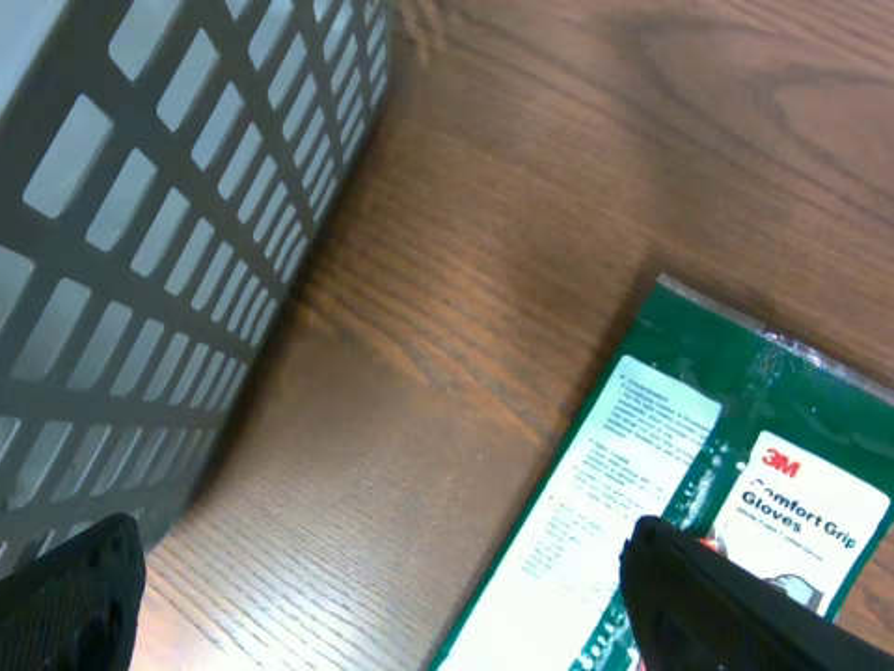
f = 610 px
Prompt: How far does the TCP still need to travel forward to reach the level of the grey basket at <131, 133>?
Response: 0.09 meters from the fingertips.

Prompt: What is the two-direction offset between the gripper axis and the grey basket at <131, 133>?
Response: The gripper should go 0.06 meters left and 0.05 meters up.

